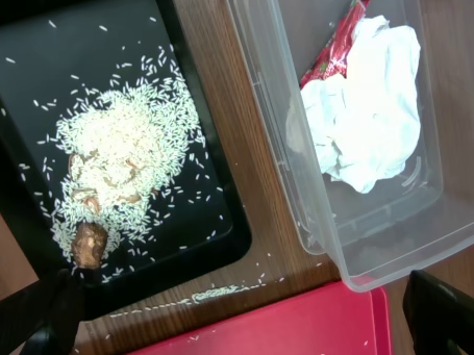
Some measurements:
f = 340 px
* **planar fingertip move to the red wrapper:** Right by 8.1 cm, up by 2.0 cm
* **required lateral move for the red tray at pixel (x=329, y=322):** Right
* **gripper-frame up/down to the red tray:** Down by 28.6 cm
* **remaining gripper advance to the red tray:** 22.3 cm
